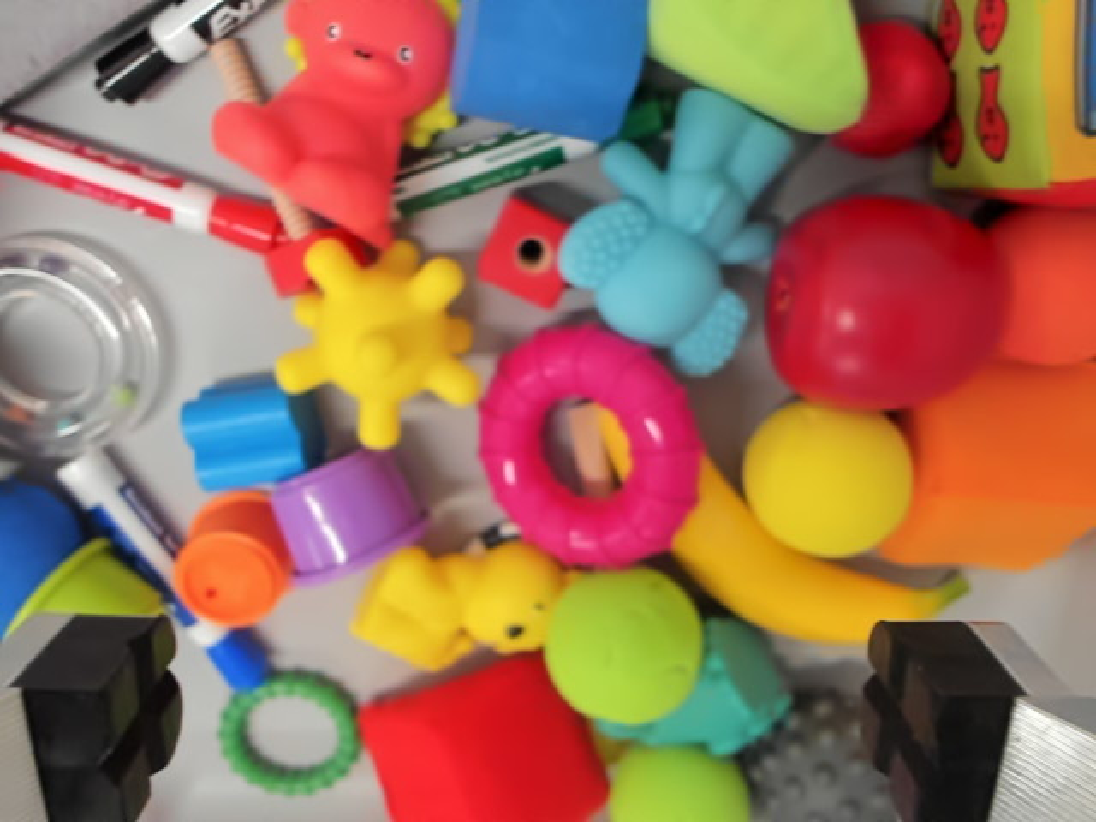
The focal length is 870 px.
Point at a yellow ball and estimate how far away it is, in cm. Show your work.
Pixel: (827, 471)
Edges: (743, 468), (910, 495)
Size in pixels = sqrt((910 - 743)^2 + (495 - 468)^2) = 169 px
Real size ≈ 6.1 cm
Distance = focal length * real size / size in pixels = 870 * 6.1 / 169 = 31.4 cm
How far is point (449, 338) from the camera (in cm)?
32.2
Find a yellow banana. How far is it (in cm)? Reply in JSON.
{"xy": [805, 598], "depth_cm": 35.2}
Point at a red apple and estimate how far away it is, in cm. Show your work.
Pixel: (887, 290)
Edges: (877, 410), (899, 199)
Size in pixels = sqrt((899 - 877)^2 + (410 - 199)^2) = 212 px
Real size ≈ 7.2 cm
Distance = focal length * real size / size in pixels = 870 * 7.2 / 212 = 29.5 cm
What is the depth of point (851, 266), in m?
0.287
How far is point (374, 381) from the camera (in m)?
0.299
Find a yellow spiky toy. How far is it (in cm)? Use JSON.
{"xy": [386, 343], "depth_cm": 29.0}
